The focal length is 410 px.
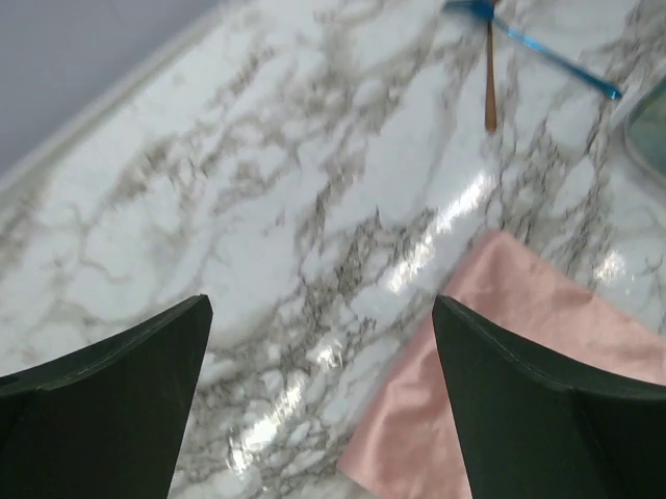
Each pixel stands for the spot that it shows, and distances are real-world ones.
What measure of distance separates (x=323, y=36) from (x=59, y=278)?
370 mm

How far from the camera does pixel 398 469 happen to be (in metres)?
0.329

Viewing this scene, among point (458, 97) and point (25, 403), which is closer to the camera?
point (25, 403)

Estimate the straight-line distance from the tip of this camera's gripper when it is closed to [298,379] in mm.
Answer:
229

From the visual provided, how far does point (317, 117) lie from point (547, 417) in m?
0.397

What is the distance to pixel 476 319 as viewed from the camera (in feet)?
0.376

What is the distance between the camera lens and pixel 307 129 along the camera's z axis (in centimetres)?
42.1

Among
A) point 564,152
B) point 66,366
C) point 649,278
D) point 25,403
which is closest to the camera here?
point 25,403

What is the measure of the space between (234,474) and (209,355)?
0.335 feet

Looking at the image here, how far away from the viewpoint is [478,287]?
14.36 inches

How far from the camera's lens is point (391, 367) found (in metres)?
0.356

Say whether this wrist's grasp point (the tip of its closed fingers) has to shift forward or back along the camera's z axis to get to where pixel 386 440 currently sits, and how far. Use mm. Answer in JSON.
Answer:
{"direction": "forward", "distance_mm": 177}

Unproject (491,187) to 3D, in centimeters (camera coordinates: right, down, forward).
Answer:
(15.3, -6.5, 39.8)

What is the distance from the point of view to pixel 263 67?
442mm

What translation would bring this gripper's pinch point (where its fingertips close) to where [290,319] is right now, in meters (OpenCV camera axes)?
(-0.034, 0.041, 0.222)

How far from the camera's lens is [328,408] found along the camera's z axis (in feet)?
1.151

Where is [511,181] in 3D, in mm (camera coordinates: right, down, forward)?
(173, -72, 399)

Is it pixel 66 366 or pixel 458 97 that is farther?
pixel 458 97

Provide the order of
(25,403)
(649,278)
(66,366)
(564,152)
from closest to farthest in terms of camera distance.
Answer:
(25,403) < (66,366) < (649,278) < (564,152)

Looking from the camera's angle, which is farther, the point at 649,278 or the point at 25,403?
the point at 649,278

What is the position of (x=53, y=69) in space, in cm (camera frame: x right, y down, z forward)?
(-26.3, -17.3, 37.5)

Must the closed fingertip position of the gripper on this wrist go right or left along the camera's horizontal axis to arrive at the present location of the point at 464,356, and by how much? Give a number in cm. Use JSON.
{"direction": "right", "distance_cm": 4.3}

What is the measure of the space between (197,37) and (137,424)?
1.547ft

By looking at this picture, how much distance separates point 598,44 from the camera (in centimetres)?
43.6

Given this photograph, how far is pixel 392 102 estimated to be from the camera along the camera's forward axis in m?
0.426

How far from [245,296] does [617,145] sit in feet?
1.304

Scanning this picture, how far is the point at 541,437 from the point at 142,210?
411 millimetres
